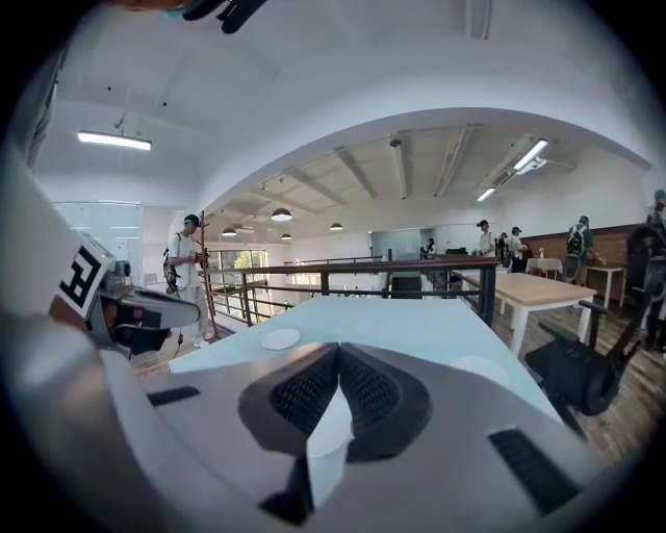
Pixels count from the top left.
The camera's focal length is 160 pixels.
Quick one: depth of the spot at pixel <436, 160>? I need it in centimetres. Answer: About 350.8cm
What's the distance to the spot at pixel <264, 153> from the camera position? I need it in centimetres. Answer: About 151.4cm
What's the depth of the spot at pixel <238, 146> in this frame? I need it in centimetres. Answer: About 178.7cm
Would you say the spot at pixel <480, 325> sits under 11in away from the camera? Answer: No
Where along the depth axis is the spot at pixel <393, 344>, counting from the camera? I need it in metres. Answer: About 0.477m
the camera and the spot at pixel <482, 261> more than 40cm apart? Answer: Yes
